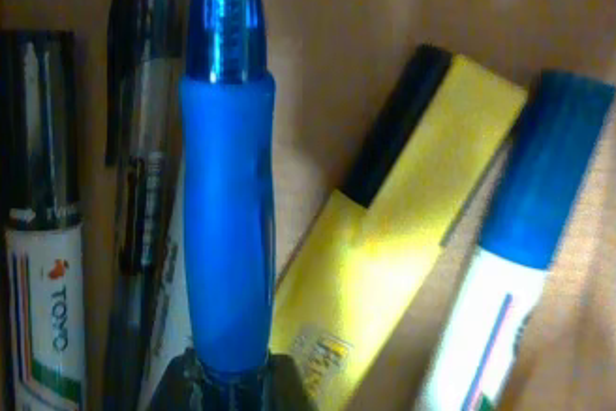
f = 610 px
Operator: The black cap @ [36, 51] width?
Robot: Approximately 0.5 in.
